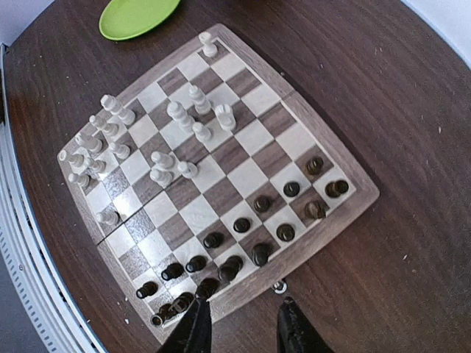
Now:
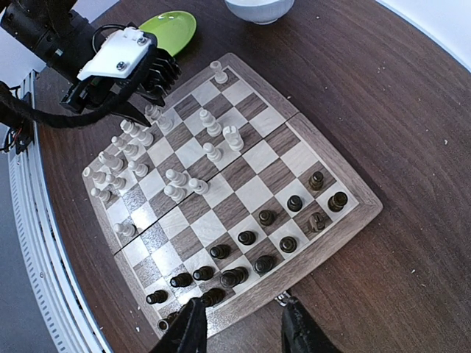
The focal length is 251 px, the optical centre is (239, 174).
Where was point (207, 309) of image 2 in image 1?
hidden
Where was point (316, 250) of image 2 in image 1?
[313, 237]
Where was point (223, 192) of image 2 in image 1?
[214, 175]
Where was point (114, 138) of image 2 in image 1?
[92, 117]
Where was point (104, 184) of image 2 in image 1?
[82, 168]
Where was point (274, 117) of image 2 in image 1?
[269, 95]
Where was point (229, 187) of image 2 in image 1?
[220, 170]
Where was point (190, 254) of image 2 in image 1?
[180, 242]
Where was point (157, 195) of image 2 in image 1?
[141, 179]
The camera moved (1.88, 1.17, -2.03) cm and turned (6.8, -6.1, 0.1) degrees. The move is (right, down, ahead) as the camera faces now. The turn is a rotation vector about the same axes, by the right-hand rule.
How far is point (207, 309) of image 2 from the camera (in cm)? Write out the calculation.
Match in image 1: hidden, so can't triangulate
Depth by eye ≈ 23.6 cm
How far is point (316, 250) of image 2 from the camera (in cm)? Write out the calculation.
Match in image 1: (313, 237)
Lens distortion: too large to triangulate
Depth by eye ≈ 23.2 cm
